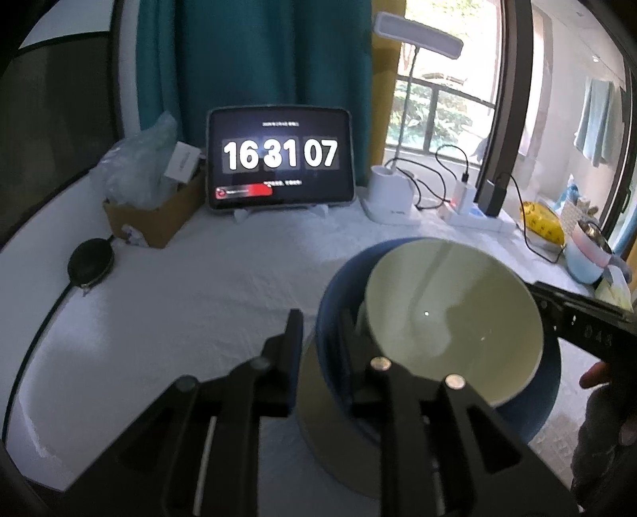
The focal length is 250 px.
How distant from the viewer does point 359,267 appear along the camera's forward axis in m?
0.153

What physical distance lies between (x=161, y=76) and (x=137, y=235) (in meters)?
0.306

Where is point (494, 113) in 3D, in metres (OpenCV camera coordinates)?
(0.463, -0.371, 0.423)

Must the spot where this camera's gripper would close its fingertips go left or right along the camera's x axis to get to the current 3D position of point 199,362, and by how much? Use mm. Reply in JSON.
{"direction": "left", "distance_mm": 104}

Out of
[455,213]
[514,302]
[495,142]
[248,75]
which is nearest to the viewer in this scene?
[514,302]

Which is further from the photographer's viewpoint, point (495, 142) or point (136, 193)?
point (495, 142)

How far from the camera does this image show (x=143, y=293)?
0.236 metres

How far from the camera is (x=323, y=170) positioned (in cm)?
38.6

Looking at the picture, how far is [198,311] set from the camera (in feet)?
0.751

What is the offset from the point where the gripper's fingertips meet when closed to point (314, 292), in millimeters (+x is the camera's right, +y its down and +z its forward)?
(-1, 4, 133)

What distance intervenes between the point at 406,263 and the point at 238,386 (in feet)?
0.406

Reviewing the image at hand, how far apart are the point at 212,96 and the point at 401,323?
18.57 inches

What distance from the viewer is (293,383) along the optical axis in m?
0.075

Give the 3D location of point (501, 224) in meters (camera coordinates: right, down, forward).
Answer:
(0.384, -0.067, 0.398)

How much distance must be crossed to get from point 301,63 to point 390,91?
0.161 meters

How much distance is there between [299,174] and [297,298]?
0.216 metres

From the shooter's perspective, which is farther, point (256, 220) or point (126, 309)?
point (256, 220)

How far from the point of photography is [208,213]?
378mm

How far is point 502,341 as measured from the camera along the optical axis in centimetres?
11.4

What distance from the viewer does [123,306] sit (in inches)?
8.56

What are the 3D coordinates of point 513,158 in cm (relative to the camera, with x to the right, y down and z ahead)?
(51.1, -25.5, 43.7)

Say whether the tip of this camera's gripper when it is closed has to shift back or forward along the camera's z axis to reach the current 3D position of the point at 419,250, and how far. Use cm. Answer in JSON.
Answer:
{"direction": "forward", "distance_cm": 2.2}

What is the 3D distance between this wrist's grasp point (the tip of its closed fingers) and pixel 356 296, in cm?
3.3

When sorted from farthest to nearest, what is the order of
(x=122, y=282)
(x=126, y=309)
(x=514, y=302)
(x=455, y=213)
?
(x=455, y=213) > (x=122, y=282) > (x=126, y=309) > (x=514, y=302)

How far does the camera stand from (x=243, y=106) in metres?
0.335

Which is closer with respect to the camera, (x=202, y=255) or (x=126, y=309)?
(x=126, y=309)
